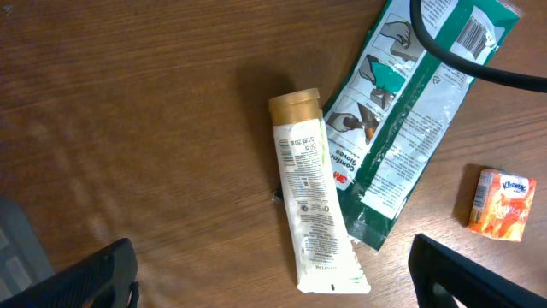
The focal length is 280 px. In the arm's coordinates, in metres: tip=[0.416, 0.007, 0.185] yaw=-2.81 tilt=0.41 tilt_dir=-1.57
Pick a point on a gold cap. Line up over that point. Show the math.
Gold cap: at (296, 107)
Spot straight below the gripper: (247, 173)
Gap right in the picture ≈ 0.040 m
Gap up in the picture ≈ 0.063 m
Picture right, in the arm's axes = (cos(yaw), sin(yaw)) = (cos(-2.81), sin(-2.81)) = (-0.946, -0.326)
Picture up, in the arm's axes = (-sin(yaw), cos(yaw)) = (0.326, -0.946)
Move = gap right × picture right + gap up × picture up = 0.040 × (-0.946, -0.326) + 0.063 × (0.326, -0.946) = (-0.017, -0.073) m
Target = tip + move = (0.416, 0.007) + (-0.017, -0.073) = (0.399, -0.066) m
Distance to move = √((-0.017)² + (-0.073)²) = 0.075 m
Already lined up (within 0.02 m)? 0.075 ≥ 0.02, so no
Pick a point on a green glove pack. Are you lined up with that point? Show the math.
Green glove pack: at (410, 111)
Spot straight below the gripper: (247, 173)
Gap right in the picture ≈ 0.174 m
Gap up in the picture ≈ 0.067 m
Picture right, in the arm's axes = (cos(yaw), sin(yaw)) = (cos(-2.81), sin(-2.81)) = (-0.946, -0.326)
Picture up, in the arm's axes = (-sin(yaw), cos(yaw)) = (0.326, -0.946)
Move = gap right × picture right + gap up × picture up = 0.174 × (-0.946, -0.326) + 0.067 × (0.326, -0.946) = (-0.143, -0.120) m
Target = tip + move = (0.416, 0.007) + (-0.143, -0.120) = (0.273, -0.113) m
Distance to move = √((-0.143)² + (-0.120)²) = 0.187 m
Lined up (within 0.02 m)? 0.187 ≥ 0.02, so no
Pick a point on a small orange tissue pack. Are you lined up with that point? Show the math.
Small orange tissue pack: at (502, 204)
Spot straight below the gripper: (247, 173)
Gap right in the picture ≈ 0.288 m
Gap up in the picture ≈ -0.035 m
Picture right, in the arm's axes = (cos(yaw), sin(yaw)) = (cos(-2.81), sin(-2.81)) = (-0.946, -0.326)
Picture up, in the arm's axes = (-sin(yaw), cos(yaw)) = (0.326, -0.946)
Move = gap right × picture right + gap up × picture up = 0.288 × (-0.946, -0.326) + (-0.035) × (0.326, -0.946) = (-0.284, -0.061) m
Target = tip + move = (0.416, 0.007) + (-0.284, -0.061) = (0.132, -0.054) m
Distance to move = √((-0.284)² + (-0.061)²) = 0.290 m
Lined up (within 0.02 m)? 0.290 ≥ 0.02, so no
